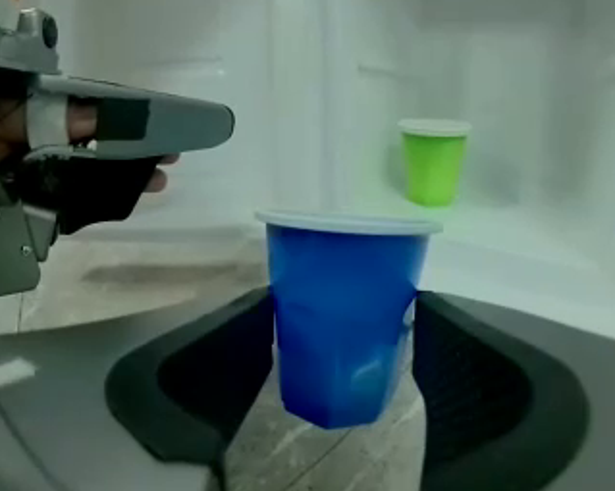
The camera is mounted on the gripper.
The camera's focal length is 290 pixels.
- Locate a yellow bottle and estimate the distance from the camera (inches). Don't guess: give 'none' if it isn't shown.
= none
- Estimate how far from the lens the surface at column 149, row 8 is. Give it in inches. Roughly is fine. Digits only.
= 8
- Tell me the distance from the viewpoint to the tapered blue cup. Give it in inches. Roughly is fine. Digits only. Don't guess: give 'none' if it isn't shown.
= 3
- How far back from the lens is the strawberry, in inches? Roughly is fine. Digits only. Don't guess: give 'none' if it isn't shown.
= none
